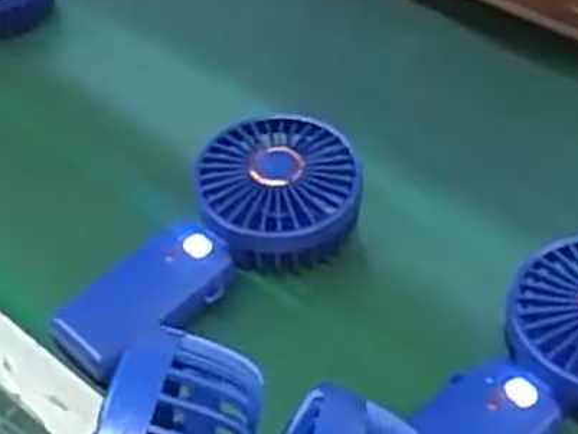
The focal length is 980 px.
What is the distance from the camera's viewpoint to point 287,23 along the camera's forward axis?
749mm

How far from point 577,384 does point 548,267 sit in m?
0.062

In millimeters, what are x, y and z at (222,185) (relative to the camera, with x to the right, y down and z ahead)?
(-36, -17, 519)

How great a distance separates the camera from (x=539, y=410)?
17.00 inches

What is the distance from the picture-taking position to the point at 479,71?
2.137ft

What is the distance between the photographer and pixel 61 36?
665mm

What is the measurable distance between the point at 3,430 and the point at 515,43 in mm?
426

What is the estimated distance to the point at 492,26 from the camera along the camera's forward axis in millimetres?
686

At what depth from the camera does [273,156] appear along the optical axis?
1.697 feet

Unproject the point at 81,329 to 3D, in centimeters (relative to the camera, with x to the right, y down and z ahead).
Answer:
(-10.2, 5.5, 47.2)

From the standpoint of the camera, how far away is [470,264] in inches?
21.60

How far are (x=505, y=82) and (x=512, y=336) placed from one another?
23.6cm

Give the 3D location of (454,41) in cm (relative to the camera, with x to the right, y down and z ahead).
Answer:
(11.1, -11.8, 67.5)

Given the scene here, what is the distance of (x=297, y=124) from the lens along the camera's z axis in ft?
1.781

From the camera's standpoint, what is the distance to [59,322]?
47.2 cm

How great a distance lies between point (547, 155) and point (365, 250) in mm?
138
